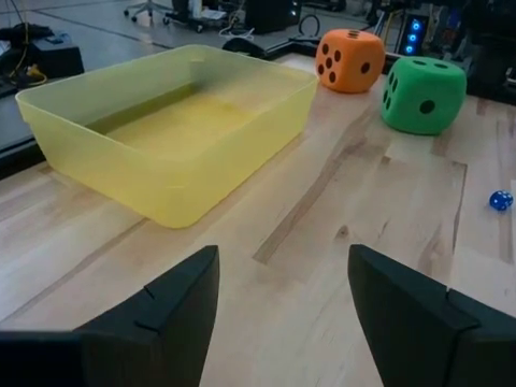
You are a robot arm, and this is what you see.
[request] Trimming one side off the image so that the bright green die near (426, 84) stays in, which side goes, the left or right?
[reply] Left.
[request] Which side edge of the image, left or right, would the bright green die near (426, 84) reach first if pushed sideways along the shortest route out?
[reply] Right.
